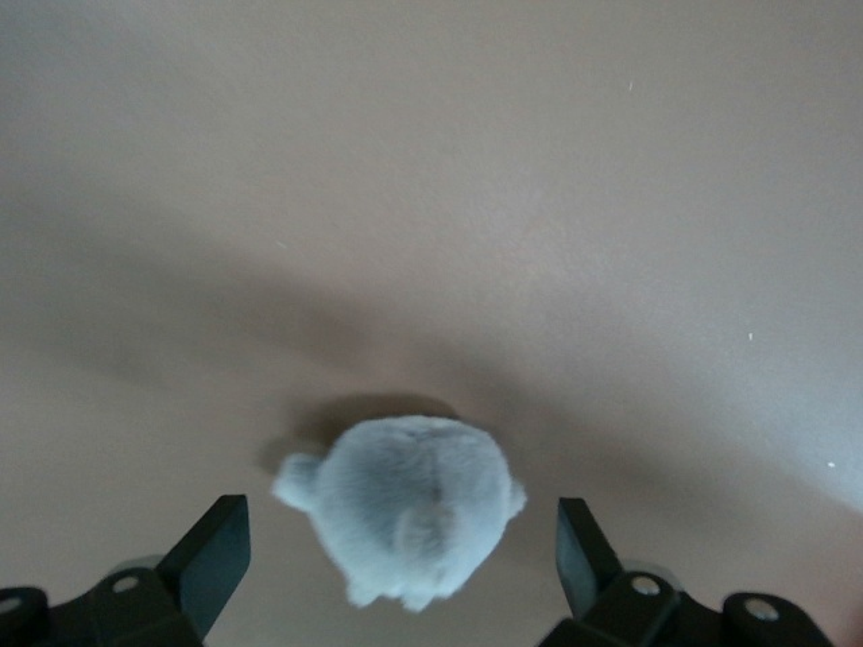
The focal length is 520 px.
**whats the distance to the plush toy from the gripper fingers
Use inches.**
The gap is 1.8 in.

